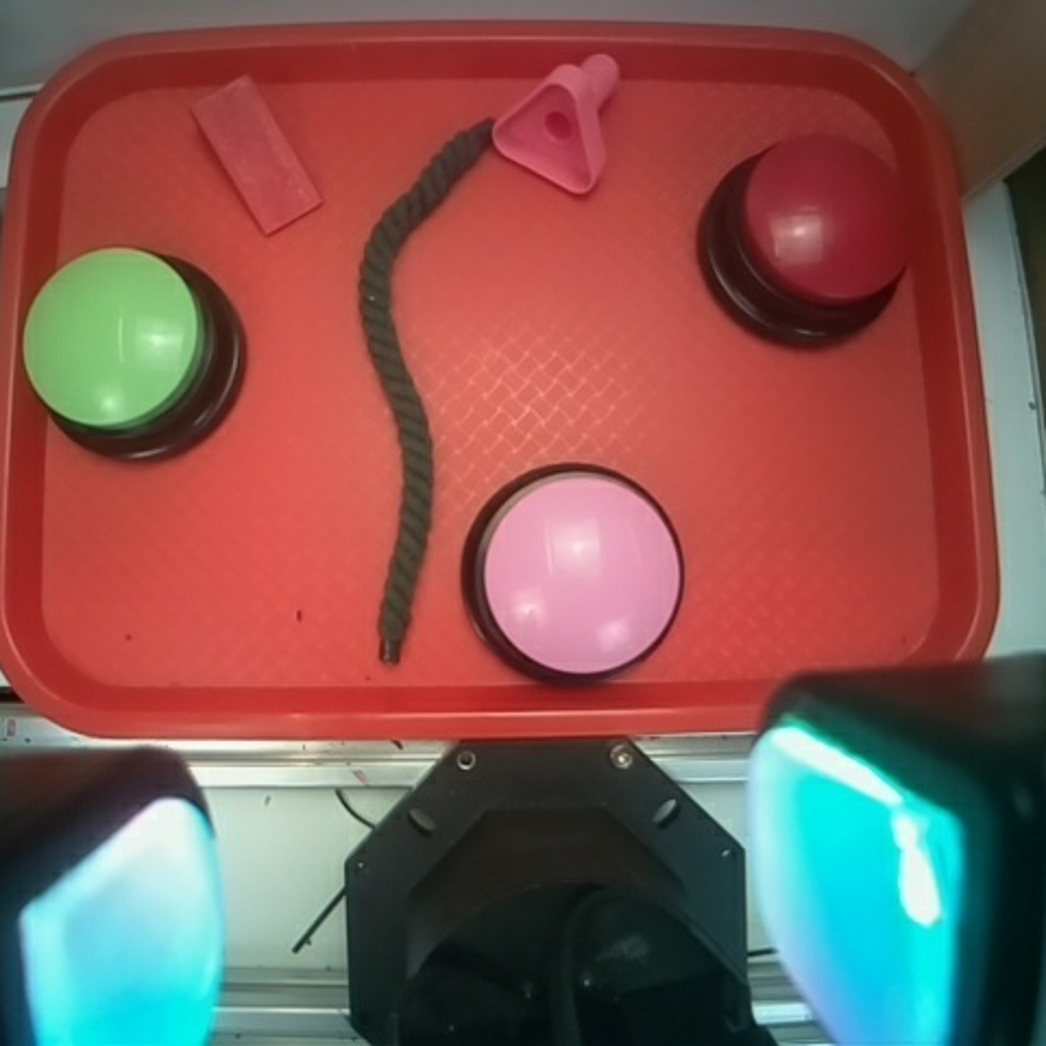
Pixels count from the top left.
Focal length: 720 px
1. How broad is the block? Roughly is fine. Say it as you would aloud.
three centimetres
